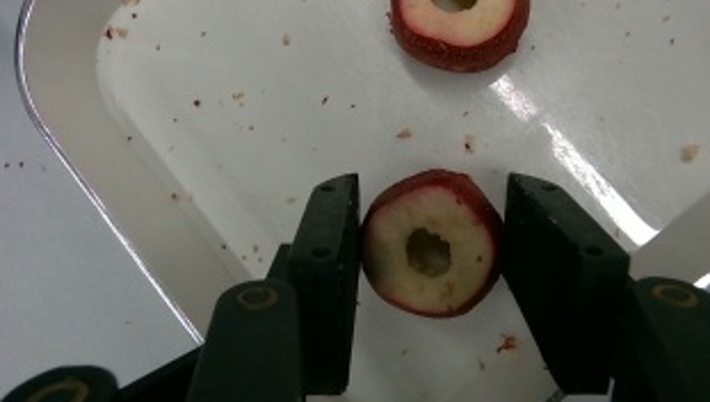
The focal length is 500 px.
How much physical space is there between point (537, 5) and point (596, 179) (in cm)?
4.2

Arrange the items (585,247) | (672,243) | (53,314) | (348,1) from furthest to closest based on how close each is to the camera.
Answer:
(53,314) > (348,1) > (672,243) > (585,247)

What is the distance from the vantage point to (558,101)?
0.109m

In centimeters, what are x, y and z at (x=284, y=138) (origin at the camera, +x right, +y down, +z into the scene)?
(-1.8, -1.6, 12.6)

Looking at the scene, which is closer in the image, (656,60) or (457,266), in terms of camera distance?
(457,266)

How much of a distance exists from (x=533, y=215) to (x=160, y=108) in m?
0.101

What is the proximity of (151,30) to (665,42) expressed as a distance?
5.03 inches

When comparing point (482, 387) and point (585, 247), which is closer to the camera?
point (585, 247)

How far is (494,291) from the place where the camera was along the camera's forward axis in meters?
0.114

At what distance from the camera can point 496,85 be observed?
11.3cm

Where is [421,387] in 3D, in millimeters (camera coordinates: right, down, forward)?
(16, 44, 119)

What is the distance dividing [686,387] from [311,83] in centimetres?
10.0

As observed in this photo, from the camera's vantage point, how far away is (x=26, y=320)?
15.0cm

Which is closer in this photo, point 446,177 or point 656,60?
point 446,177

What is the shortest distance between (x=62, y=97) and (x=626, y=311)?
5.35 inches

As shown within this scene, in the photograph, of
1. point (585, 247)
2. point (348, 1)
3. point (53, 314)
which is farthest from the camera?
point (53, 314)

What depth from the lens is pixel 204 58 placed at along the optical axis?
0.131m

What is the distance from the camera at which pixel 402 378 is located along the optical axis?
0.395ft

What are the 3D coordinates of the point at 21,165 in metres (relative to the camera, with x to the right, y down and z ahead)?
(-0.096, -0.010, 0.149)

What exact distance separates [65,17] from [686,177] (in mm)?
155

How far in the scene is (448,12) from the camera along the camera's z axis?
9.7 centimetres

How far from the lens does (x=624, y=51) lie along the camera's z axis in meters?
0.106

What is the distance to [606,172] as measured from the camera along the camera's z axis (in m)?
0.107
